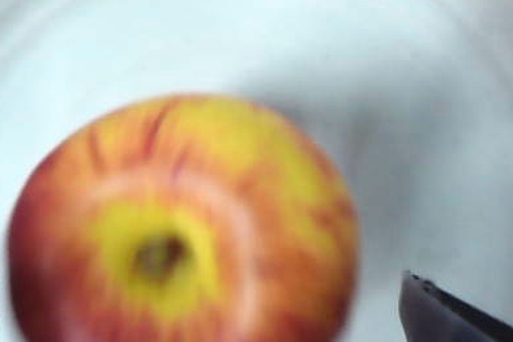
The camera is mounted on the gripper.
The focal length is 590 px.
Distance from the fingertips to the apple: 0.042 metres.
